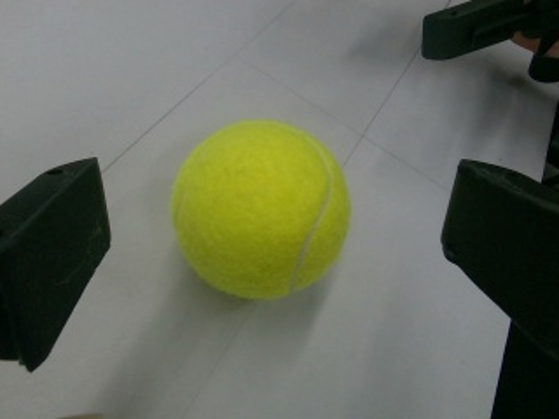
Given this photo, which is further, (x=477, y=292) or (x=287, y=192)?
(x=477, y=292)

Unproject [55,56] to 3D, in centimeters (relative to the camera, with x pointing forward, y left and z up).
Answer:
(19.3, 12.0, 8.2)

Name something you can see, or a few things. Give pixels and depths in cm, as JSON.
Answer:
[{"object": "ball", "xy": [261, 210], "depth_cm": 11.5}]

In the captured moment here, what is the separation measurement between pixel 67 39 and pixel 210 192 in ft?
0.511

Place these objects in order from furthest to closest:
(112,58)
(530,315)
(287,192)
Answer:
1. (112,58)
2. (287,192)
3. (530,315)

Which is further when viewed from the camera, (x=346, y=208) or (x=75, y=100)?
(x=75, y=100)

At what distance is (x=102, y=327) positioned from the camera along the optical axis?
0.141 m

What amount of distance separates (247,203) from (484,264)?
0.064 meters

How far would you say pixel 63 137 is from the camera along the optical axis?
0.568ft

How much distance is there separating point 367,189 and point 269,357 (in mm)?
105

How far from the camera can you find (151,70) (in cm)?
20.8

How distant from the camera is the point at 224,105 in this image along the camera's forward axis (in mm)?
211

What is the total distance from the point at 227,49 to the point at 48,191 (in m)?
0.187

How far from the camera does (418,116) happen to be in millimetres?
253

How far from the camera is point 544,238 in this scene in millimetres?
72

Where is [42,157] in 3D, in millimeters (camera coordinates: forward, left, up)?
(165, 108, 24)

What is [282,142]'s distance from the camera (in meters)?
0.126

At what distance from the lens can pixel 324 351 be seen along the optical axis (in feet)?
0.531
